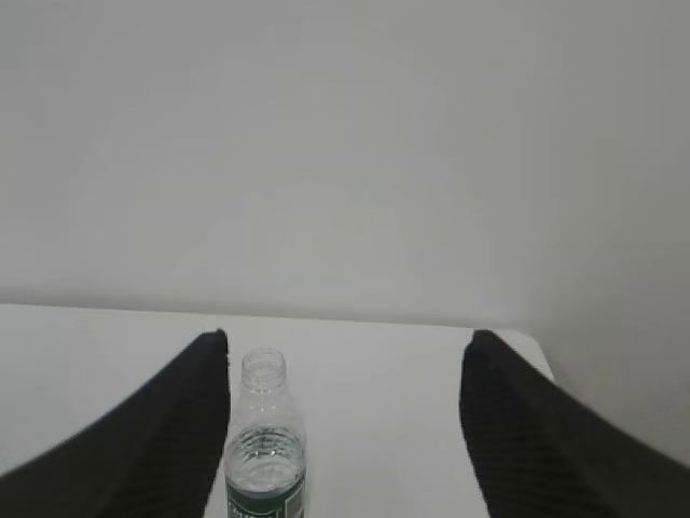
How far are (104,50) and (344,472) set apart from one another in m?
0.46

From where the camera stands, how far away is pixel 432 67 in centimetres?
51.1

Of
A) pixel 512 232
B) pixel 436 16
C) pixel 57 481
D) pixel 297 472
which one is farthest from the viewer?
pixel 512 232

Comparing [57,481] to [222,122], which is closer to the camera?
[57,481]

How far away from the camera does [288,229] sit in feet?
2.02

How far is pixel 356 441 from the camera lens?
500mm

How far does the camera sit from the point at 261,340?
2.054 ft

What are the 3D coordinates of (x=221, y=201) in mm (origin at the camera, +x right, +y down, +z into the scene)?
(-143, -43, 600)

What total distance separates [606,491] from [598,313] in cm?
65.0

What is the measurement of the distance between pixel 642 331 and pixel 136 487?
71.2 cm

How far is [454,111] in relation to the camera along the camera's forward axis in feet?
1.75

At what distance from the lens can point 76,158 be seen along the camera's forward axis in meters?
0.58

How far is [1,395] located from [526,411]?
59.3cm

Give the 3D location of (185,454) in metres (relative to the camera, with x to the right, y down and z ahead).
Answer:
(-0.028, 0.037, 0.091)

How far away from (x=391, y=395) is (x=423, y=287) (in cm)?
14.9

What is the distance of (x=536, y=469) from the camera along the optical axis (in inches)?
3.29

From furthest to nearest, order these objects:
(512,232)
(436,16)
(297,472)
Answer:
1. (512,232)
2. (436,16)
3. (297,472)

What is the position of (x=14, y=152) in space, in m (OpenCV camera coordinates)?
(-0.360, -0.093, 0.578)

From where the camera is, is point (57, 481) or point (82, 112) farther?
point (82, 112)

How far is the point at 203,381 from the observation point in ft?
0.33

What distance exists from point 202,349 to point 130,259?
1.928 feet

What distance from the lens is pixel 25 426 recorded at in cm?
49.8
